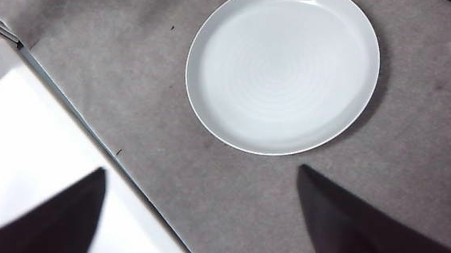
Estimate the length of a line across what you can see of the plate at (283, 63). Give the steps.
Physical size ≈ 18.6 cm
Edges: (187, 91), (378, 44)
Apparent size = √((378 − 187)² + (91 − 44)²) = 197 px
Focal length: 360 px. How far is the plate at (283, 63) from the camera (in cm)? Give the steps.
Depth = focal length × physical size ÷ apparent size = 360 × 18.6 ÷ 197 = 34.0 cm
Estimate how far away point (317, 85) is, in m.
0.34
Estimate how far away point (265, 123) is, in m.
0.35
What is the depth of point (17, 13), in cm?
54.6
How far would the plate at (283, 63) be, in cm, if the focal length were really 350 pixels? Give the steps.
Depth = focal length × physical size ÷ apparent size = 350 × 18.6 ÷ 197 = 33.0 cm
